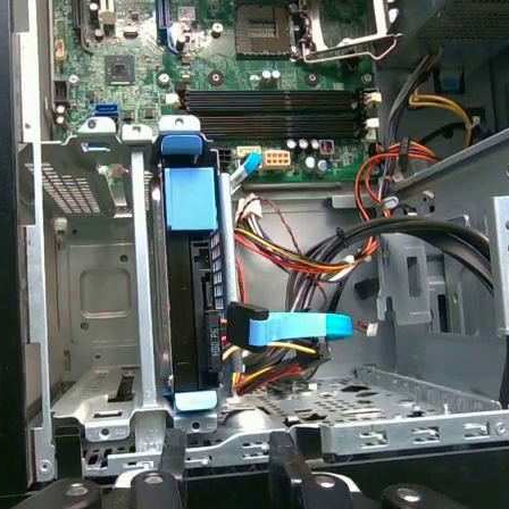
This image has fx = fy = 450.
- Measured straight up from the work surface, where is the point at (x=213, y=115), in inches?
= 0.6
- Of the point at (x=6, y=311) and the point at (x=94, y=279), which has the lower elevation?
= point at (x=94, y=279)
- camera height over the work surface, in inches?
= 13.4
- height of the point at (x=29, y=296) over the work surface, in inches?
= 6.6
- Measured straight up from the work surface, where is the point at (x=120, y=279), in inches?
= 0.0
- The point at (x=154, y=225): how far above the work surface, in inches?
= 5.8
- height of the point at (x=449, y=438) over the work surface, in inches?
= 6.5
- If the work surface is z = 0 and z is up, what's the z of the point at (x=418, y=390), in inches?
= 3.5
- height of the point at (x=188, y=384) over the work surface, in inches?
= 6.0
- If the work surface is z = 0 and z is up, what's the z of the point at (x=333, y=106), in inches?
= 0.7
